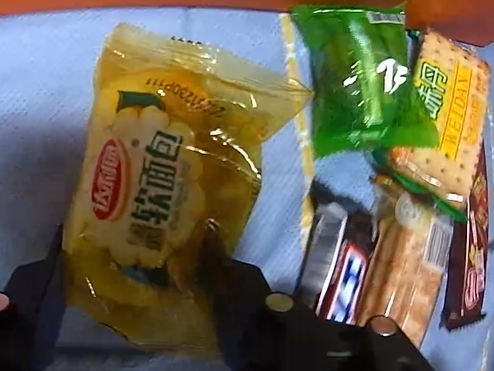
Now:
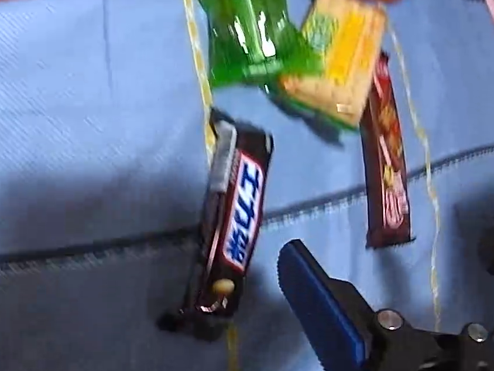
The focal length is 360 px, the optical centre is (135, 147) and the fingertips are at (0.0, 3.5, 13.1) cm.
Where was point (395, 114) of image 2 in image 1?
[485, 184]
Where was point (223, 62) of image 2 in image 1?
[329, 121]
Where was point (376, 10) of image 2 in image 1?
[481, 64]
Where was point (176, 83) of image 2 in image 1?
[273, 145]
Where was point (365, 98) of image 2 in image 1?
[472, 176]
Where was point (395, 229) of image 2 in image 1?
[471, 309]
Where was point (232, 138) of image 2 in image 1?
[340, 227]
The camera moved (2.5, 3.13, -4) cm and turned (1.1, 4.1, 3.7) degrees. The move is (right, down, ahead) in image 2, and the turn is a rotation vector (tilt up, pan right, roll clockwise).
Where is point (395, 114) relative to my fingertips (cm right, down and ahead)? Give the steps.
Same point in image 1: (485, 184)
Lens distortion: too large to triangulate
Depth: about 17.7 cm
Right of the camera: about 15.9 cm
Down from the camera: about -2.0 cm
From the fingertips = (right, down, depth) - fingertips = (15.9, -2.0, 17.7) - (0.0, 3.5, 13.1) = (15.9, -5.5, 4.6) cm
Between the fingers? no
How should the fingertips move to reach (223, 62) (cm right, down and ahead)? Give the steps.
Same point in image 1: (329, 121)
Lens distortion: too large to triangulate
Depth: about 17.8 cm
Right of the camera: about 4.5 cm
Down from the camera: about -4.4 cm
From the fingertips = (right, down, depth) - fingertips = (4.5, -4.4, 17.8) - (0.0, 3.5, 13.1) = (4.5, -7.9, 4.7) cm
Between the fingers? no
